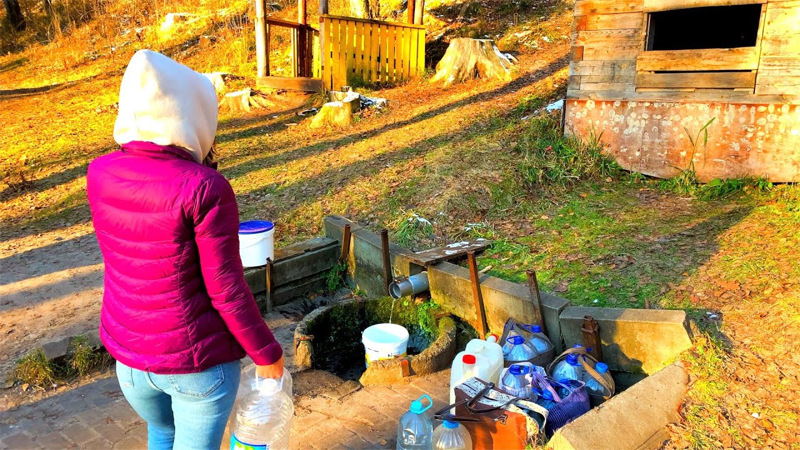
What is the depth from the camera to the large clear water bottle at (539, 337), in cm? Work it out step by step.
Edges: (527, 324), (546, 352)
Physical span parallel to the image plane ≈ 22.7 cm
Apparent span = sqrt((546 - 527)^2 + (352 - 324)^2) = 34 px
Focal length ≈ 550 px
Distance = focal length * physical span / apparent span = 550 * 22.7 / 34 = 367.2 cm
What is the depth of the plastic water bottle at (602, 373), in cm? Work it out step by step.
Edges: (598, 362), (598, 394)
Physical span parallel to the image plane ≈ 19.3 cm
Apparent span = 394 - 362 = 32 px
Distance = focal length * physical span / apparent span = 550 * 19.3 / 32 = 331.7 cm
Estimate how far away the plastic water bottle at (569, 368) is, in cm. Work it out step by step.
Edges: (552, 371), (584, 371)
Physical span parallel to the image plane ≈ 19.1 cm
Apparent span = 584 - 552 = 32 px
Distance = focal length * physical span / apparent span = 550 * 19.1 / 32 = 328.3 cm
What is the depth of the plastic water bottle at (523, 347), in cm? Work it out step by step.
Edges: (505, 353), (537, 353)
Physical span parallel to the image plane ≈ 20.4 cm
Apparent span = 537 - 505 = 32 px
Distance = focal length * physical span / apparent span = 550 * 20.4 / 32 = 350.6 cm
